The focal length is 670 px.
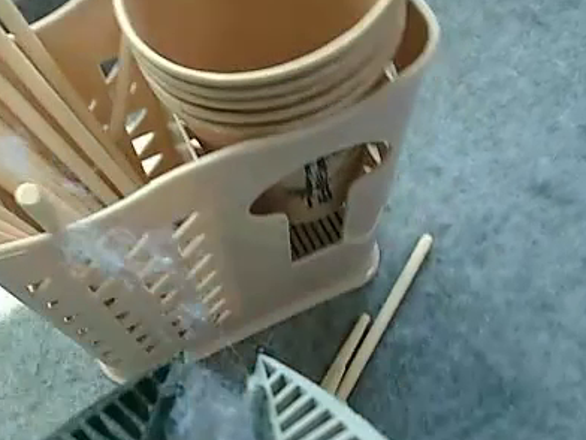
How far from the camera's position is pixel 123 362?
0.29 metres

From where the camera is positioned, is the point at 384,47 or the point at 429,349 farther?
the point at 429,349

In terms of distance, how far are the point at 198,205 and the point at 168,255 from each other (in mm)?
28

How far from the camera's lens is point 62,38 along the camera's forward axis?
8.31 inches

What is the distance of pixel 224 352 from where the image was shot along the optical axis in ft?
1.02

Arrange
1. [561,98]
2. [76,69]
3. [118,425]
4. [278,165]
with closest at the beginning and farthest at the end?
1. [118,425]
2. [278,165]
3. [76,69]
4. [561,98]

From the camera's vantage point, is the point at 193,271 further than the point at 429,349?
No

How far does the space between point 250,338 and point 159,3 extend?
0.17 m

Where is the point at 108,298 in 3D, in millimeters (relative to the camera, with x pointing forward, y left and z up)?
(222, 62, -26)

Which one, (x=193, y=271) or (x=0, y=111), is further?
(x=193, y=271)

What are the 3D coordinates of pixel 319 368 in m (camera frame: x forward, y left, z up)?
(0.306, -0.012, -0.068)

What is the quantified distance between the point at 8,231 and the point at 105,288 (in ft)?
0.13

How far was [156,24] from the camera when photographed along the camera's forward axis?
0.632 feet

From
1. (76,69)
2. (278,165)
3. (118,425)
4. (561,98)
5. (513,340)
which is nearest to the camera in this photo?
(118,425)

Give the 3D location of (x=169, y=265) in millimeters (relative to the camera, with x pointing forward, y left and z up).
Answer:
(220, 41, -15)

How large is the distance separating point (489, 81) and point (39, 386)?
10.88 inches

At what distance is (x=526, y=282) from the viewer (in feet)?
1.04

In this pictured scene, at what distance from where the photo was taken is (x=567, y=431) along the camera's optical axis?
0.941 feet

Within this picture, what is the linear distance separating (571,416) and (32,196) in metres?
0.24

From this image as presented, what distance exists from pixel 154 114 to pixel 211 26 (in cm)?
5.0

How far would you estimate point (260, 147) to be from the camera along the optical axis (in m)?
0.18

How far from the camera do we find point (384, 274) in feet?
1.06

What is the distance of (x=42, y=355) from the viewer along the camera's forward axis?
0.32 meters
